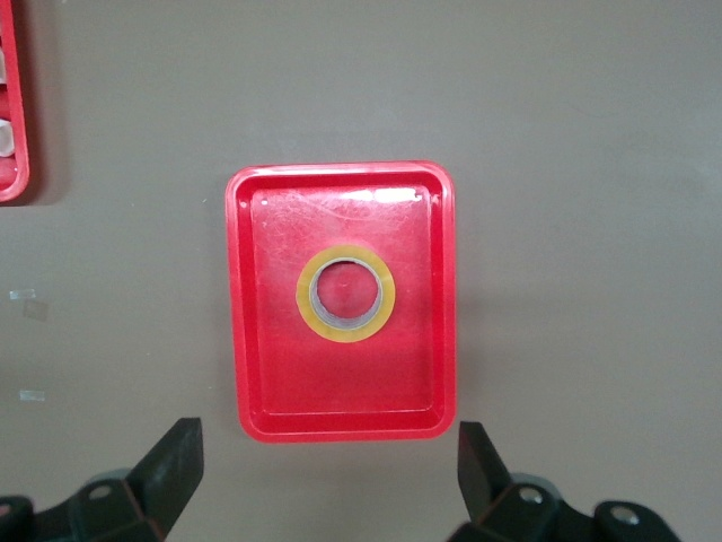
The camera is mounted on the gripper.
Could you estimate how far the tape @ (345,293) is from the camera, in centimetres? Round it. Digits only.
54
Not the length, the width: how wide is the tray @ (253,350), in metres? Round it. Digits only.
0.27
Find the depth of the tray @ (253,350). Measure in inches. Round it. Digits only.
21
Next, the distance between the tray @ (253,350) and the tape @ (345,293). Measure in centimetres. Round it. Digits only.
13
